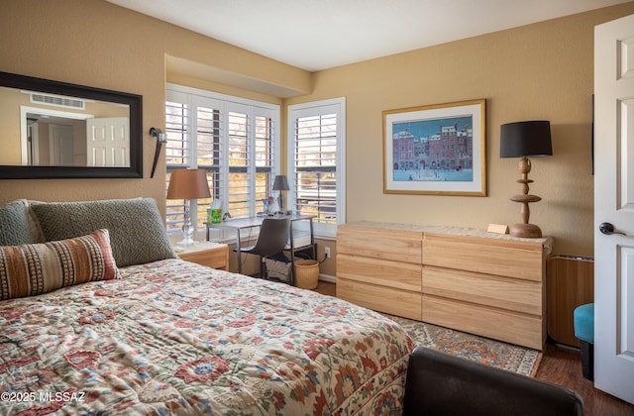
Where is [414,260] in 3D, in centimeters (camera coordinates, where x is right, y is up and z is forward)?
(87, -46, 341)

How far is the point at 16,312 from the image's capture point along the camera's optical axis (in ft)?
5.33

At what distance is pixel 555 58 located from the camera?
3107 millimetres

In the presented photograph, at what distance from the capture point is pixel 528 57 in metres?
3.23

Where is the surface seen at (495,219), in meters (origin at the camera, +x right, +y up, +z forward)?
(1.60, -0.10, 3.43)

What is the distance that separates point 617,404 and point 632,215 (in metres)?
1.07

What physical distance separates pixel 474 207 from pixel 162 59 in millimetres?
3014

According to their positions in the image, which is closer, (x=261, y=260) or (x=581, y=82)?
(x=581, y=82)

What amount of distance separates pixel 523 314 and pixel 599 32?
6.36 feet

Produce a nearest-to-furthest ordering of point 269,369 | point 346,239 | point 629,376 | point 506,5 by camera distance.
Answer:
1. point 269,369
2. point 629,376
3. point 506,5
4. point 346,239

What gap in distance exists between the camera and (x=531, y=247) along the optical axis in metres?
2.80

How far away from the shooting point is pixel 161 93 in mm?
3191

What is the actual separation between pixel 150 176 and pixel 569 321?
3.48 meters

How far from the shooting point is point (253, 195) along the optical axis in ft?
15.1

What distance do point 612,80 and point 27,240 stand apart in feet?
11.2

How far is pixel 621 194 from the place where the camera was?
2.20 meters

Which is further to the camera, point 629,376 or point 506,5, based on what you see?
point 506,5

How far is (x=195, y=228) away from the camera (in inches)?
153

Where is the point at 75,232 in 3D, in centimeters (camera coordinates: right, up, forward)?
(-143, -14, 228)

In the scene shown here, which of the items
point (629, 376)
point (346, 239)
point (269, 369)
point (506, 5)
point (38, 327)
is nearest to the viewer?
point (269, 369)

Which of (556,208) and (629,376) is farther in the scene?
(556,208)

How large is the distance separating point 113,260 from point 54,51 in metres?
1.53

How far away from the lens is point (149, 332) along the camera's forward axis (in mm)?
1426
